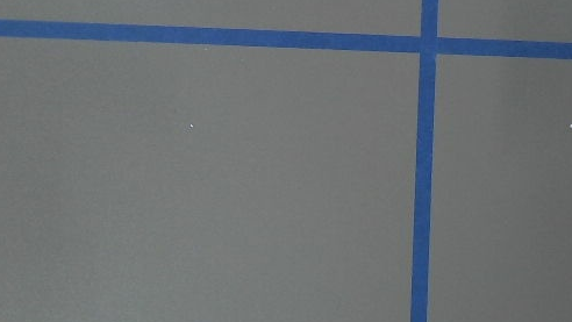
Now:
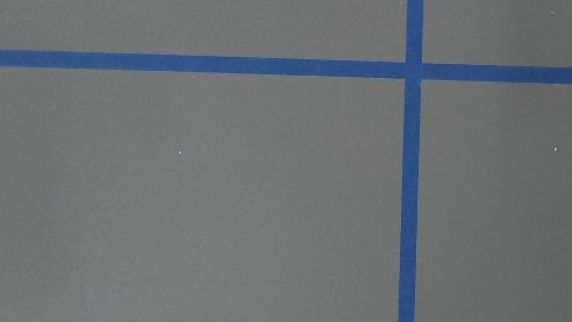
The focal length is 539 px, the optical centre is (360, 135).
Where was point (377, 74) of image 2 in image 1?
[391, 48]
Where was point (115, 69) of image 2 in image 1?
[127, 41]
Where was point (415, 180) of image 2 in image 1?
[429, 156]
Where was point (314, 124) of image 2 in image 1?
[328, 99]
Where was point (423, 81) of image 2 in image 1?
[438, 56]
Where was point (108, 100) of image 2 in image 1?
[119, 72]
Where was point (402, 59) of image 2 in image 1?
[417, 33]
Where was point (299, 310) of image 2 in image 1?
[311, 287]
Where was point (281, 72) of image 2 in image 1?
[295, 45]
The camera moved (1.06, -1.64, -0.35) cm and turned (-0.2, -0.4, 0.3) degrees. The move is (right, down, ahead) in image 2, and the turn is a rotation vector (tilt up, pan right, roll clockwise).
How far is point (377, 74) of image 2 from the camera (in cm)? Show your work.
Same point in image 1: (391, 48)
Lens distortion: small
Without the rotation = (391, 48) rotated by (0.2, 0.4, -0.3) degrees = (394, 46)
Parallax in y = 46 − 74 = -28 px
Pixels from centre = 46 − 135 = -89 px
Depth = (focal length × move down − pixels from centre × move ahead) ÷ parallax = (539 × (-1.64) − (-89) × (-0.35)) ÷ (-28) = (-883.96 − 31.15) ÷ (-28) = -915.11 ÷ (-28) = 32.7 cm
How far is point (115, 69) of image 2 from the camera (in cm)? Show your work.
Same point in image 1: (127, 41)
Lens distortion: small
Without the rotation = (127, 41) rotated by (0.2, 0.4, -0.3) degrees = (131, 41)
Parallax in y = 41 − 69 = -28 px
Pixels from centre = 41 − 135 = -94 px
Depth = (focal length × move down − pixels from centre × move ahead) ÷ parallax = (539 × (-1.64) − (-94) × (-0.35)) ÷ (-28) = (-883.96 − 32.9) ÷ (-28) = -916.86 ÷ (-28) = 32.7 cm
